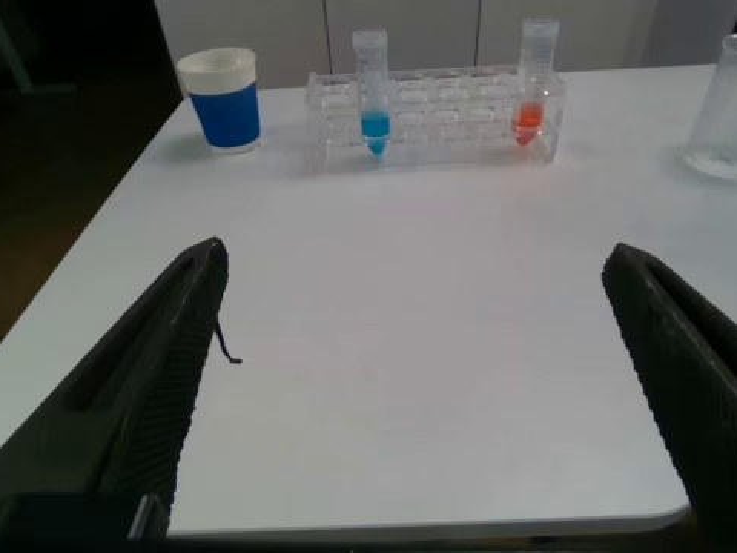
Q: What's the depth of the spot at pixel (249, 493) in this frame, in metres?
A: 0.255 m or so.
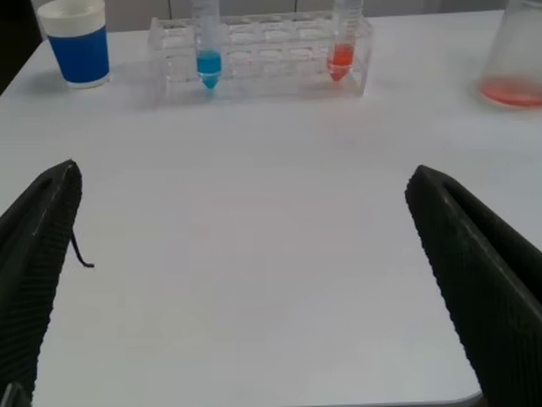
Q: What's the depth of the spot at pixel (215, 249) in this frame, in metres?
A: 0.325 m or so.
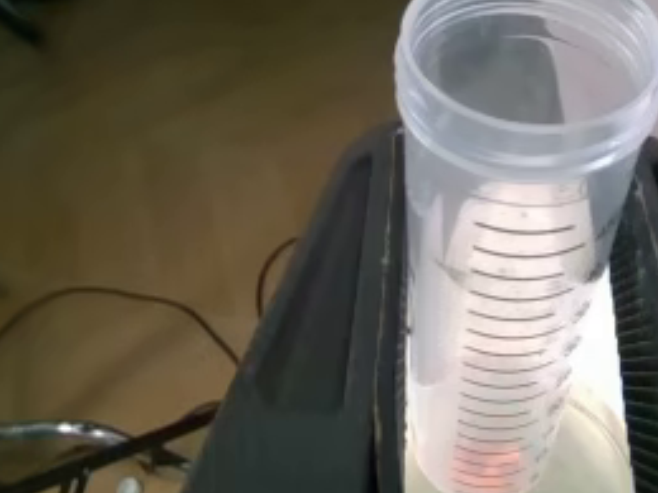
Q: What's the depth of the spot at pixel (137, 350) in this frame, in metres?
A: 1.534 m or so.
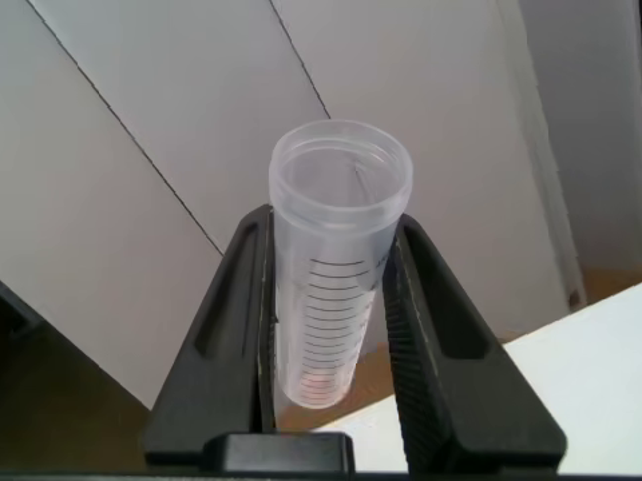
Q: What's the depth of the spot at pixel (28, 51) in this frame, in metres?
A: 0.765 m or so.
